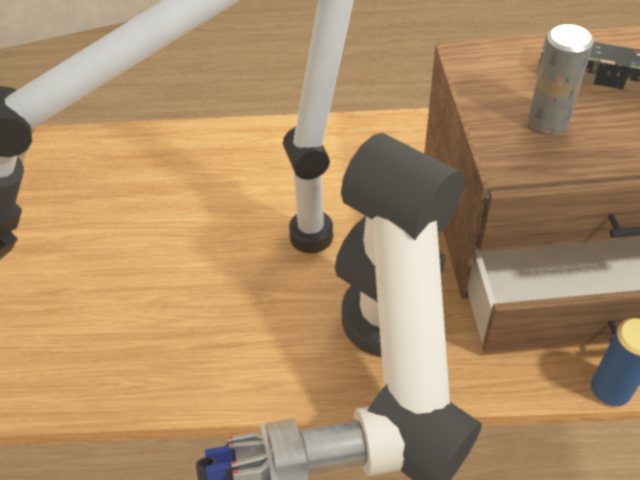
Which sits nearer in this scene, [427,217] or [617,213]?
[427,217]

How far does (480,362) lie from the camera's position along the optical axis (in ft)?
3.189

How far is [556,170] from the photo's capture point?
0.881 m

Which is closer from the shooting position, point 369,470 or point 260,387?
point 369,470

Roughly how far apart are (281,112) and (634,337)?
2.130m

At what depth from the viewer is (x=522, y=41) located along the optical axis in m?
1.061

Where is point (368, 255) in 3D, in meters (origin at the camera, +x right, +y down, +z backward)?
(0.061, 0.019, -0.886)

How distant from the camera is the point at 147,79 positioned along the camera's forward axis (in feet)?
9.761

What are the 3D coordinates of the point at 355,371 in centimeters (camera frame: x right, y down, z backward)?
(4.9, 18.0, -97.0)

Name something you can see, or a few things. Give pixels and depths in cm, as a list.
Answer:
- can (619, 366): 85.6 cm

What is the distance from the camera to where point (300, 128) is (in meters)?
0.942

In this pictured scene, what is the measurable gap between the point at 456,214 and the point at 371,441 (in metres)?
0.382

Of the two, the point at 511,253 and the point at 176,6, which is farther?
the point at 511,253

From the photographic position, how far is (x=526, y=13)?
3.197 meters

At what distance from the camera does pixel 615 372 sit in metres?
0.868

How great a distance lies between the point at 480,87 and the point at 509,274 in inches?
11.01

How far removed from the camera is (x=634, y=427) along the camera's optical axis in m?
1.897

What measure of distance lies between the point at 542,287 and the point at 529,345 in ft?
0.373
